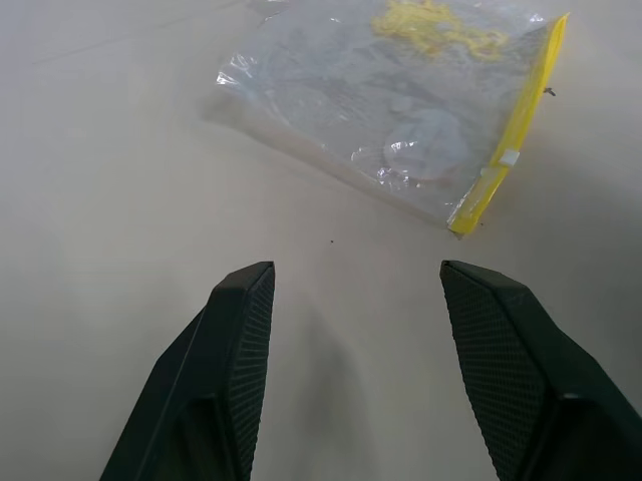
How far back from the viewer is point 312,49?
0.243 m

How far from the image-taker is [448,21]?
27.5cm

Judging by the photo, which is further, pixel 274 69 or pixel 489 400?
pixel 274 69

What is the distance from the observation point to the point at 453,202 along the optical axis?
0.185 metres

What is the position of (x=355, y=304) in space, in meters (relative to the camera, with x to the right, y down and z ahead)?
(0.014, 0.023, 0.152)

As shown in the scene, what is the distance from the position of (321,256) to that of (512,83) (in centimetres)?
17.0

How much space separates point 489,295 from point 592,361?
0.020 meters

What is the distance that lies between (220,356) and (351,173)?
14.2 cm

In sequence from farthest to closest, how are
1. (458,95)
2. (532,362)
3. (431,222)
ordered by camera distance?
(458,95) → (431,222) → (532,362)

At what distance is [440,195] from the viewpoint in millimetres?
187

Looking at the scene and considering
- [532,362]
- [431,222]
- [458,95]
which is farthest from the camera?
[458,95]

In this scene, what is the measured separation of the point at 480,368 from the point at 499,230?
11.4cm

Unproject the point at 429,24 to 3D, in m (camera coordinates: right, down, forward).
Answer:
(0.076, -0.152, 0.271)

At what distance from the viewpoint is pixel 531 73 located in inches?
9.56

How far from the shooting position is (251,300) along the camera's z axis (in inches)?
2.98

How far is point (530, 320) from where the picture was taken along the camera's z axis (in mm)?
68

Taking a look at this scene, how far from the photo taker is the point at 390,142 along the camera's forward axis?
0.204 m

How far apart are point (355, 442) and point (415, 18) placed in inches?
10.72

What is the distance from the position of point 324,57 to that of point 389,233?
13.0cm

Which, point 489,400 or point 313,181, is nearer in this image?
point 489,400

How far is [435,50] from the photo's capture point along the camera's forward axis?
0.253 metres

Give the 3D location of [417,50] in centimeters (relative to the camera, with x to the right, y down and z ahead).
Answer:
(6.2, -12.4, 25.2)

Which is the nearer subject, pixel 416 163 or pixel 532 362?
pixel 532 362
